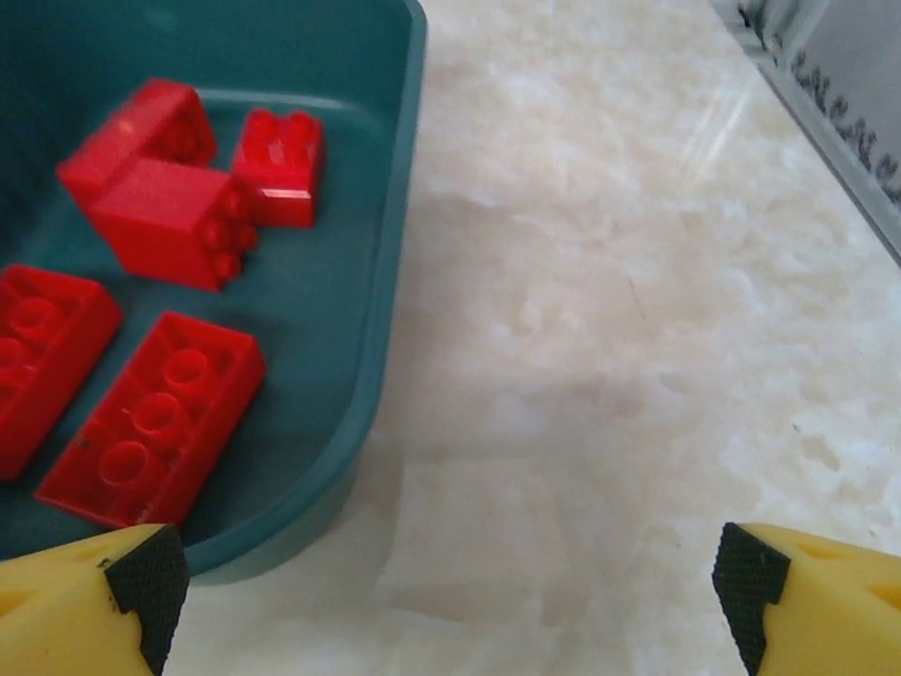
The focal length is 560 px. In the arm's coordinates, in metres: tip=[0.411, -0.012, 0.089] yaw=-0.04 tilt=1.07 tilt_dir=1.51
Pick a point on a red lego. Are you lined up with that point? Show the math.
Red lego: at (145, 451)
Where the gripper would land if lowered vertically: (442, 626)
Offset right in the picture ≈ -0.085 m
Offset up in the picture ≈ 0.041 m
Picture right, in the arm's axes = (cos(yaw), sin(yaw)) = (cos(-0.04), sin(-0.04)) = (0.999, -0.040)
Picture up, in the arm's axes = (-sin(yaw), cos(yaw)) = (0.040, 0.999)
Move = offset right * picture right + offset up * picture up = -0.085 * (0.999, -0.040) + 0.041 * (0.040, 0.999) = (-0.083, 0.044) m
New position = tip + move = (0.411, -0.012) + (-0.083, 0.044) = (0.328, 0.032) m
Distance to move = sqrt((-0.083)^2 + 0.044^2) = 0.094 m
Lined up (within 0.02 m)? 0.094 >= 0.02, so no
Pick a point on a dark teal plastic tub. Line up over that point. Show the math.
Dark teal plastic tub: at (342, 59)
Where the gripper would land if lowered vertically: (442, 626)
Offset right in the picture ≈ -0.048 m
Offset up in the picture ≈ 0.226 m
Picture right, in the arm's axes = (cos(yaw), sin(yaw)) = (cos(-0.04), sin(-0.04)) = (0.999, -0.040)
Picture up, in the arm's axes = (-sin(yaw), cos(yaw)) = (0.040, 0.999)
Move = offset right * picture right + offset up * picture up = -0.048 * (0.999, -0.040) + 0.226 * (0.040, 0.999) = (-0.039, 0.228) m
New position = tip + move = (0.411, -0.012) + (-0.039, 0.228) = (0.372, 0.216) m
Distance to move = sqrt((-0.039)^2 + 0.228^2) = 0.231 m
Already lined up (within 0.02 m)? 0.231 >= 0.02, so no
